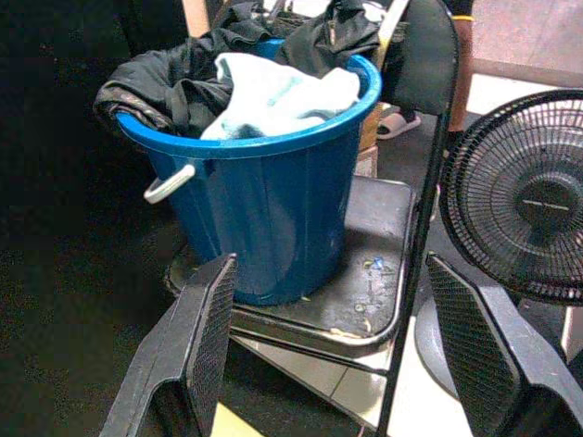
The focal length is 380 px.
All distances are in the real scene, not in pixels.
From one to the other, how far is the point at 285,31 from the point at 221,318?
543 millimetres

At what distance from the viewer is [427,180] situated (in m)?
0.61

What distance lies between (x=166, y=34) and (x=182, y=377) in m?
0.64

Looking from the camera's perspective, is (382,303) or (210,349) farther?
(382,303)

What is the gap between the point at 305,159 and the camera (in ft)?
1.20

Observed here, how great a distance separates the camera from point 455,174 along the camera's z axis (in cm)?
63.8

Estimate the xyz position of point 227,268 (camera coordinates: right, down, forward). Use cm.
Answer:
(-1.7, 1.3, 9.9)

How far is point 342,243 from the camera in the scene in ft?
1.92

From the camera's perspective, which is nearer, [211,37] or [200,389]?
[200,389]

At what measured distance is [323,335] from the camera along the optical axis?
1.666ft

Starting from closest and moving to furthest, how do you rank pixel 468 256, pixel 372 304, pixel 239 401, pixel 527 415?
pixel 527 415, pixel 372 304, pixel 468 256, pixel 239 401

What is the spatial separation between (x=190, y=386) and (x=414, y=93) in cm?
59.1

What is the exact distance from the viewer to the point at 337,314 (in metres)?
0.53

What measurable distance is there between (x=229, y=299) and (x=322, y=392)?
0.81m

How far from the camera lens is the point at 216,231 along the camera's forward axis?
44.1 centimetres

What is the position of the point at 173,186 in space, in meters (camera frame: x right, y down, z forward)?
(-0.112, -0.031, 0.362)

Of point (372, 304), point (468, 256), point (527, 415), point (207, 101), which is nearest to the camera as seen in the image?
point (527, 415)

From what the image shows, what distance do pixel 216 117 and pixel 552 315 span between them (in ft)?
2.98

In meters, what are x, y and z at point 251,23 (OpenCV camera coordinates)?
(-0.056, -0.278, 0.535)

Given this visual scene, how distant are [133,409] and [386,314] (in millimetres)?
497

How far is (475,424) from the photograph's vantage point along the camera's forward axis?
0.266ft

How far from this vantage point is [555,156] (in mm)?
544

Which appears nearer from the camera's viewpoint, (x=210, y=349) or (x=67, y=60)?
(x=210, y=349)
